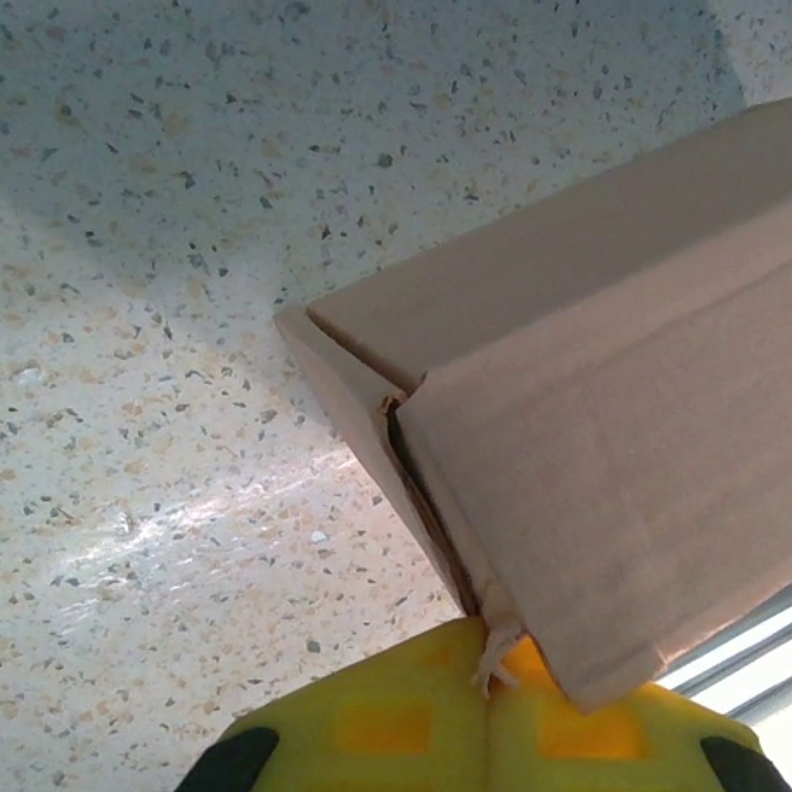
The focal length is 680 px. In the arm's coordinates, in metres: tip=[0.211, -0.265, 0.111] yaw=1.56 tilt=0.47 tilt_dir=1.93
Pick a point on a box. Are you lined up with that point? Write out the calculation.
Box: pixel (649, 393)
Going straight down, the gripper lands at: (328, 438)
Error right in the picture ~ 0.014 m
Error up in the picture ~ 0.040 m
Picture right, in the arm's axes = (cos(yaw), sin(yaw)) = (cos(1.56), sin(1.56)) = (0.011, 1.000)
Picture up, in the arm's axes = (-sin(yaw), cos(yaw)) = (-1.000, 0.011)
Move = error right * picture right + error up * picture up = 0.014 * (0.011, 1.000) + 0.040 * (-1.000, 0.011) = (-0.040, 0.014) m
Target = tip + move = (0.211, -0.265) + (-0.040, 0.014) = (0.171, -0.251) m
Length of the move = sqrt((-0.040)**2 + 0.014**2) = 0.042 m
Lined up (within 0.02 m)? 0.042 >= 0.02, so no
